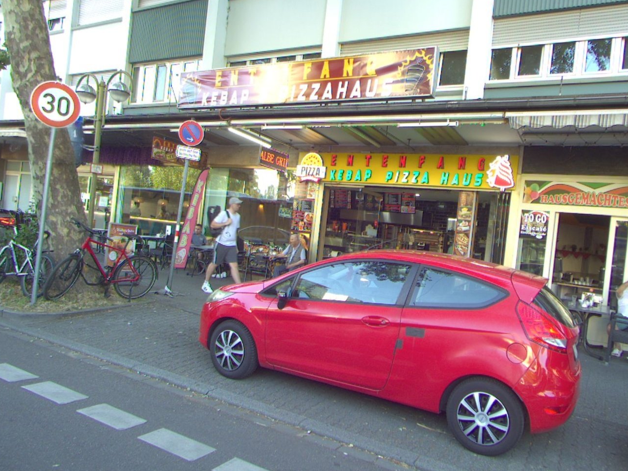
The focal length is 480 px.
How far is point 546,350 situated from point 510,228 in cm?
589

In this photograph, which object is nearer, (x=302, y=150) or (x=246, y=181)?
(x=302, y=150)

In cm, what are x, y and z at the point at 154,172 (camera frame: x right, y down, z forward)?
(-569, -216, 1756)

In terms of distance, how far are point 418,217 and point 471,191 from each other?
19.0ft

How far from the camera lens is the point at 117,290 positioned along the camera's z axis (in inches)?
296

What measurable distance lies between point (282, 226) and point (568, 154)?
357 inches

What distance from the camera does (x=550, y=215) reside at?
8708mm

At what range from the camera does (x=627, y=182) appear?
8.08 m

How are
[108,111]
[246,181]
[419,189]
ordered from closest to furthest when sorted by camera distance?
[419,189] < [108,111] < [246,181]

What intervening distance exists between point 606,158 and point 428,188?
10.6ft

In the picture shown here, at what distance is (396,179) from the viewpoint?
10.2 m

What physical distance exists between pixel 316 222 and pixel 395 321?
24.2 ft

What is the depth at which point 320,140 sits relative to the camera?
10937 mm

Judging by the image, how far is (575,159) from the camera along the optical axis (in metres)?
8.49

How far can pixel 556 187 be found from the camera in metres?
8.66

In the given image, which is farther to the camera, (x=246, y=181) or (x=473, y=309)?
(x=246, y=181)

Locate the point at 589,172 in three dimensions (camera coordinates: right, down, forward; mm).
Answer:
(4882, -1082, 8395)

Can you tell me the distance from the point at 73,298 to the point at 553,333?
21.4 feet

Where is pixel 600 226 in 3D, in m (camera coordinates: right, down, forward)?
(7.46, -0.21, 12.27)

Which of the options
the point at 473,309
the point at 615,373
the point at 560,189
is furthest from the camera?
the point at 560,189

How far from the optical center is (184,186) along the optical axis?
21.7m

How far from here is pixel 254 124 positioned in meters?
9.77

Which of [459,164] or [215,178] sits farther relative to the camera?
[215,178]
